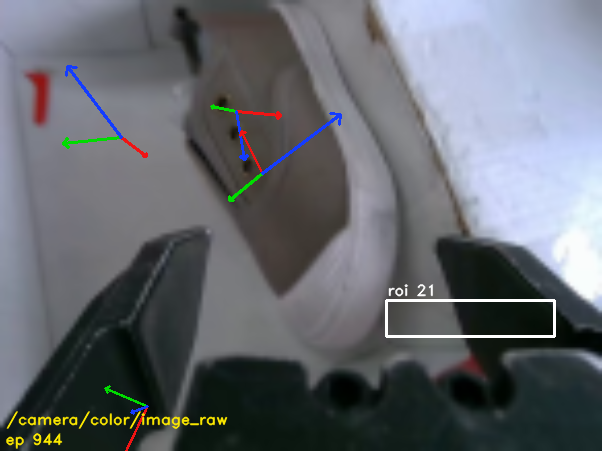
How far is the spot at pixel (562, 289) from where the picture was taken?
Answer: 6.6 centimetres
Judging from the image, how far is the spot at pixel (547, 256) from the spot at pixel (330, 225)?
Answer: 6.8 centimetres
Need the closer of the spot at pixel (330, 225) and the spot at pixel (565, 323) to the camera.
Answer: the spot at pixel (565, 323)
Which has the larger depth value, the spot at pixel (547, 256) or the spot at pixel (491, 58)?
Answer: the spot at pixel (491, 58)
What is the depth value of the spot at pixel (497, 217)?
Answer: 11.4 centimetres
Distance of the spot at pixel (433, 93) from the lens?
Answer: 12.3 centimetres
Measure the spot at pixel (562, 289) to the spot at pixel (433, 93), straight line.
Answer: 8.0 centimetres
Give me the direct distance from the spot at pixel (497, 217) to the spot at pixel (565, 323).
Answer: 5.9 centimetres
